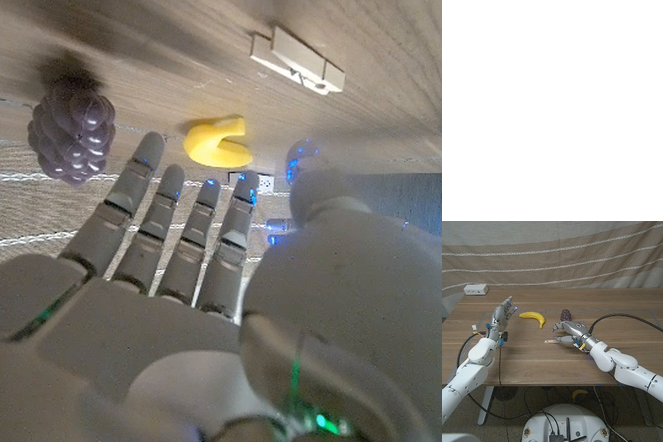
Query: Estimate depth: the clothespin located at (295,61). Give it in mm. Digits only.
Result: 144
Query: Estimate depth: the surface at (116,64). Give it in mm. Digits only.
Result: 173
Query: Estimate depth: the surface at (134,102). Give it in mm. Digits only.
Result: 244
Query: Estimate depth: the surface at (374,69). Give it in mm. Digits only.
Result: 177
